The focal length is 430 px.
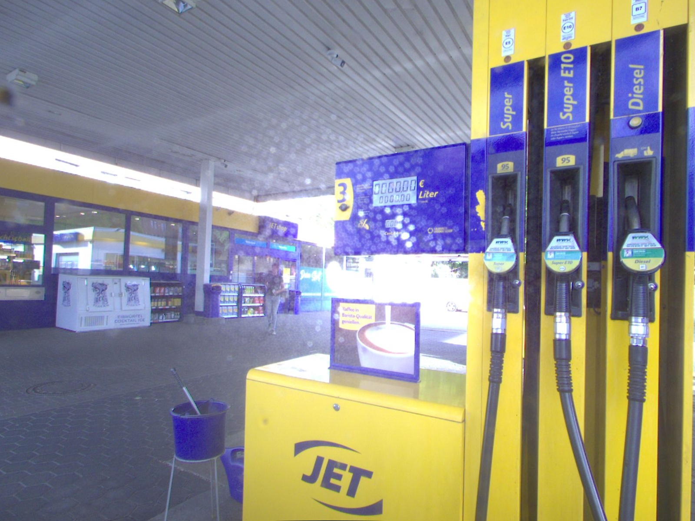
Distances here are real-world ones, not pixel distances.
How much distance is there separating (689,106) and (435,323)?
53.7 ft

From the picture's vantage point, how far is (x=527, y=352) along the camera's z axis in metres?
7.65

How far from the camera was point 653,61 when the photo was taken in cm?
105

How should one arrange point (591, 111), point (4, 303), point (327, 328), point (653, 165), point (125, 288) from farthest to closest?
1. point (327, 328)
2. point (125, 288)
3. point (4, 303)
4. point (591, 111)
5. point (653, 165)

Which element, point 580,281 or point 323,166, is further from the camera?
point 323,166

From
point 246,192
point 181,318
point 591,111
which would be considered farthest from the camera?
point 246,192

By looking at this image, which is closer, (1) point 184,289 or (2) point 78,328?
(2) point 78,328

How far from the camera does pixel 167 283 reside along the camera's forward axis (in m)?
12.0

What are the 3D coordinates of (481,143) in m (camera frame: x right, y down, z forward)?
(0.36, -0.30, 1.18)

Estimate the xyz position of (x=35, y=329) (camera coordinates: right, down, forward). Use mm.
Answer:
(-6779, 1435, 8931)

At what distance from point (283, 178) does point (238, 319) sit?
478cm

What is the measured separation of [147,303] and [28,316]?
2.47m

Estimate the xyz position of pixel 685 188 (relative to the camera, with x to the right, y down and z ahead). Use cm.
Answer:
(91, -19, 120)

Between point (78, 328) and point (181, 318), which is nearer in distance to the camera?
point (78, 328)

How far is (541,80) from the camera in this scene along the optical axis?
1.14 metres

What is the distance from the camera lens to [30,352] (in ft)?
22.6

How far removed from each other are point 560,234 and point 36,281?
11028 millimetres

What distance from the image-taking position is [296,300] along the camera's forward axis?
1661 centimetres

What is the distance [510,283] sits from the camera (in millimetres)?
1216

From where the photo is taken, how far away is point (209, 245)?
12.3m

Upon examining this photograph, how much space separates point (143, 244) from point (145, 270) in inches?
215

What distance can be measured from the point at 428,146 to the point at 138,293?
1056 centimetres

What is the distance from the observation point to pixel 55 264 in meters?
10.3
